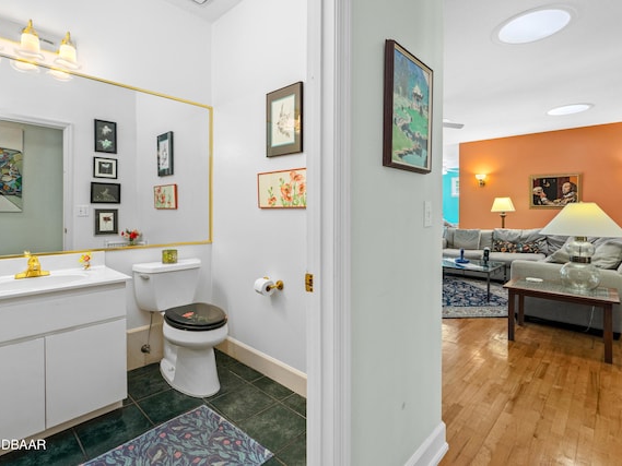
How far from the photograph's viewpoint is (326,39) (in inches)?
40.0

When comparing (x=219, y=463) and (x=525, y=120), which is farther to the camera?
(x=525, y=120)

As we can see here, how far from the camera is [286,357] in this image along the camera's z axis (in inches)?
88.1

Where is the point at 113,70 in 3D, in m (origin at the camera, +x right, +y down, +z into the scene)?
(-1.31, -1.08, 2.28)

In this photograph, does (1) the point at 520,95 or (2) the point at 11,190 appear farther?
(1) the point at 520,95

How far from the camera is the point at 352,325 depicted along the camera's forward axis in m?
1.09

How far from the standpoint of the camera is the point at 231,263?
2.66 meters

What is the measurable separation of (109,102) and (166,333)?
5.11 feet

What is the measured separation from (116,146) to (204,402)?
1.75 m

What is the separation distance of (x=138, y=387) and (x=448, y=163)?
9283mm

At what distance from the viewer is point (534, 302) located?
3.49 metres

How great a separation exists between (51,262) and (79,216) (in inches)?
12.5

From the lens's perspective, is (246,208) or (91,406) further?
(246,208)

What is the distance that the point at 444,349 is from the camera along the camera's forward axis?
114 inches

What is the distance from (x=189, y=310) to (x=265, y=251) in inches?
24.3

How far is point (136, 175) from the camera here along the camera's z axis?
2439 mm

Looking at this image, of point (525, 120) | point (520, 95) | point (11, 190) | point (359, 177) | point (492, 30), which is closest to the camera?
point (359, 177)

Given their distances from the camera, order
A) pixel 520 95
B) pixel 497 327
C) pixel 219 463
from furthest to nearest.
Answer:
pixel 520 95 > pixel 497 327 > pixel 219 463

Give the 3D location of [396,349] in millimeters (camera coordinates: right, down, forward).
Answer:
(320, 440, 1307)

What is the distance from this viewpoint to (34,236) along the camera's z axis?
6.58 feet

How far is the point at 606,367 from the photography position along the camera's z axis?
2562mm

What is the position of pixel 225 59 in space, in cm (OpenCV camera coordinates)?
(-65, -132, 262)

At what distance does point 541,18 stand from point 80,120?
10.8 ft
